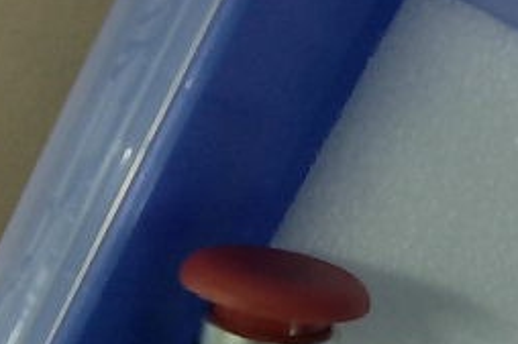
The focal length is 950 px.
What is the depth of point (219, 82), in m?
0.183
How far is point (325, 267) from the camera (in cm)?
19.8
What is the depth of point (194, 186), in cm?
19.2
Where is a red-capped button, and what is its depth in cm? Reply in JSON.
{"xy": [270, 294], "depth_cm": 17.6}
